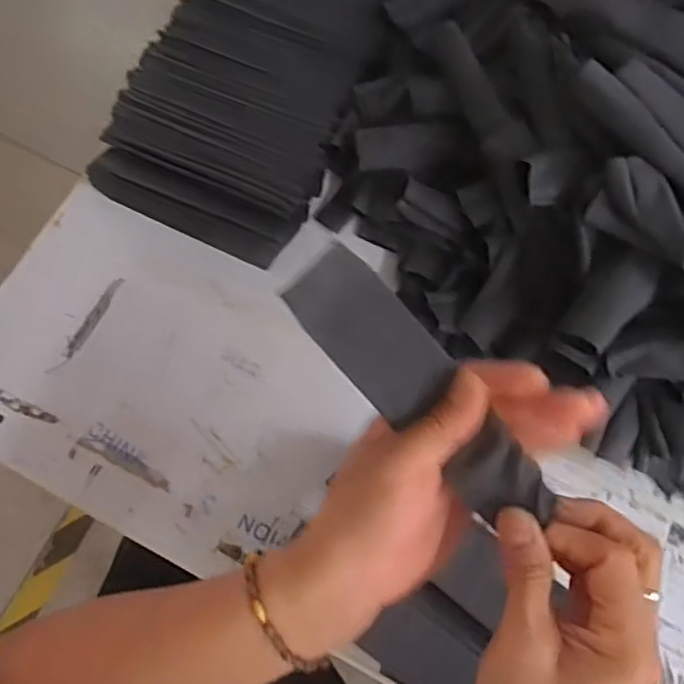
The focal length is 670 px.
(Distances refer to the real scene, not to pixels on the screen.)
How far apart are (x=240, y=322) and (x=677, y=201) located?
0.34 metres

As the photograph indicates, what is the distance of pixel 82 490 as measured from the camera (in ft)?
1.70

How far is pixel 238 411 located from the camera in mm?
546

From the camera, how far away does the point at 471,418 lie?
324 millimetres

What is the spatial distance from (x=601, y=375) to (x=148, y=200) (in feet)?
1.32

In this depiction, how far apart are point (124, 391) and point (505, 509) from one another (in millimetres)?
345

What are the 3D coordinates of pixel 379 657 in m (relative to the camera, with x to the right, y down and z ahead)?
(0.027, 0.228, 0.490)

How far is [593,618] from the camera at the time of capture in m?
0.30

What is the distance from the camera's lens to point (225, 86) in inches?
24.01

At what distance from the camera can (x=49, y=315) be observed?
56.7cm

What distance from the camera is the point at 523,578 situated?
313 mm

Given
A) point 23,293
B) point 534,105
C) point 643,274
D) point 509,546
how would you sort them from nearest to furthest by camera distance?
1. point 509,546
2. point 643,274
3. point 534,105
4. point 23,293

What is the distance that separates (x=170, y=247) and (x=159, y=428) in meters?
0.16

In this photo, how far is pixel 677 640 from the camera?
49.7 cm

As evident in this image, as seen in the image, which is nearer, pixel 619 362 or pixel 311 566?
pixel 311 566

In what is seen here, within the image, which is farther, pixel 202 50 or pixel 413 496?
pixel 202 50

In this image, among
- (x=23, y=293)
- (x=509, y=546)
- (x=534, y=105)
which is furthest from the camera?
(x=23, y=293)

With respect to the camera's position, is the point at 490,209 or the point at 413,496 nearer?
the point at 413,496

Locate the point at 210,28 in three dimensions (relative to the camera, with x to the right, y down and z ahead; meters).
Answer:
(-0.125, -0.298, 0.626)

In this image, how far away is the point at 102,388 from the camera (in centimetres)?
55.3

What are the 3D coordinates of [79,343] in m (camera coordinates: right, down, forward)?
(-0.223, 0.002, 0.565)

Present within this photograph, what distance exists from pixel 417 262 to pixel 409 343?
255 millimetres
